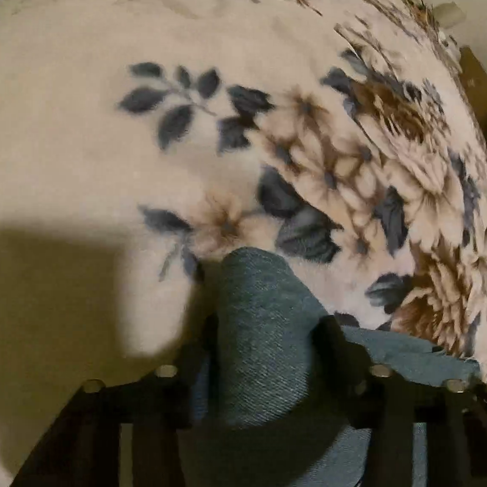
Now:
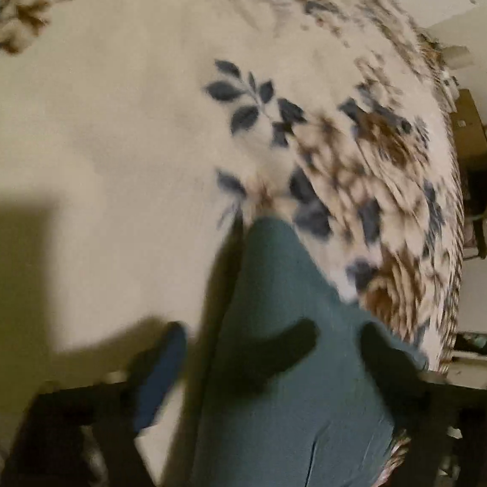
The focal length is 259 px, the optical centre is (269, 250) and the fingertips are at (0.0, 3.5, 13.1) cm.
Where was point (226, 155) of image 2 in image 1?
[154, 180]
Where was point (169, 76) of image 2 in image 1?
[71, 105]
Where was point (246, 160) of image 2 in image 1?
[186, 179]
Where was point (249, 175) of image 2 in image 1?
[193, 200]
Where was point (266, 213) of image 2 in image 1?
[234, 245]
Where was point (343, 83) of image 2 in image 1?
[322, 52]
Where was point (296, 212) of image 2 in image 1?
[278, 233]
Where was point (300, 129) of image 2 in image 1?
[266, 118]
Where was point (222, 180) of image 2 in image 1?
[151, 219]
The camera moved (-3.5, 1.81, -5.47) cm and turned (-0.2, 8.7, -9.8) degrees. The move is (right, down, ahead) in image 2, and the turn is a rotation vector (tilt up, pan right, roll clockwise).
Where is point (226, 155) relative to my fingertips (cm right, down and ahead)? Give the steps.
Match in image 1: (154, 180)
Lens distortion: large, but it has little effect on this depth
With the camera's turn undone = (154, 180) rotated by (0.2, -8.7, 9.8) degrees = (119, 150)
Shift in x = 119 - 226 = -107 px
Pixels from centre = 119 - 269 = -150 px
Depth = (focal length * move right - pixels from centre * move ahead) / shift = (259 * (-3.5) - (-150) * (-5.47)) / (-107) = (-906.5 - 820.5) / (-107) = -1727 / (-107) = 16.1 cm
Right of the camera ≈ -2.9 cm
Down from the camera ≈ -6.3 cm
From the fingertips = (right, down, depth) - fingertips = (-2.9, -6.3, 16.1) - (0.0, 3.5, 13.1) = (-2.9, -9.8, 3.0) cm
If I closed now, would that point be between the fingertips? no
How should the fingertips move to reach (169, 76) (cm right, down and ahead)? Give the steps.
Match in image 1: (71, 105)
Lens distortion: too large to triangulate
Depth by eye ≈ 13.0 cm
Right of the camera ≈ -6.5 cm
Down from the camera ≈ -11.3 cm
From the fingertips = (right, down, depth) - fingertips = (-6.5, -11.3, 13.0) - (0.0, 3.5, 13.1) = (-6.5, -14.8, -0.1) cm
If I closed now, would that point be between the fingertips? no
